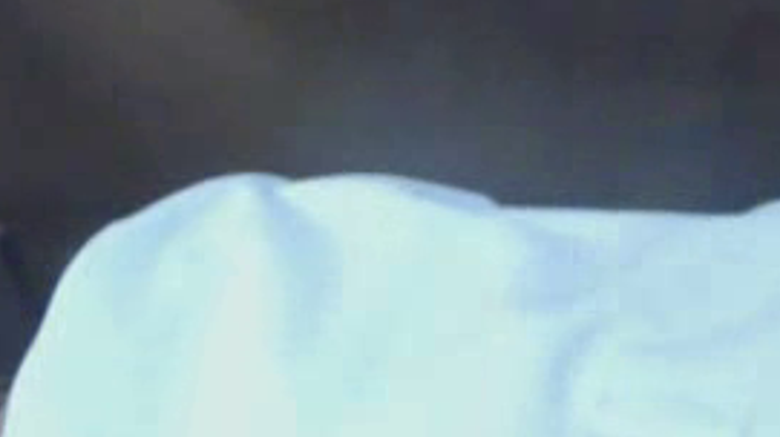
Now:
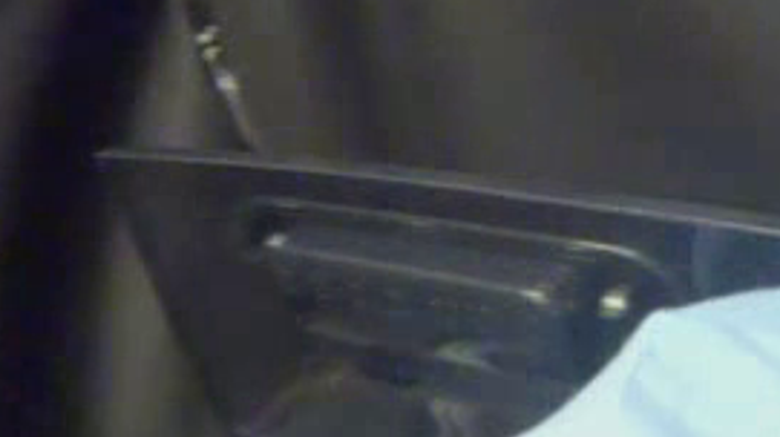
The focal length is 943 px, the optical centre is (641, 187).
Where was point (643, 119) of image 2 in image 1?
[1, 120]
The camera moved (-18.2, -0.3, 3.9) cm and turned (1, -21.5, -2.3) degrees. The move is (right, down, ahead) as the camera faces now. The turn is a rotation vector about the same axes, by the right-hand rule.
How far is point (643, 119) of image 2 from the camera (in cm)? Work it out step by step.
In image 1: (1, 120)
Lens distortion: too large to triangulate
Depth by eye ≈ 53.7 cm
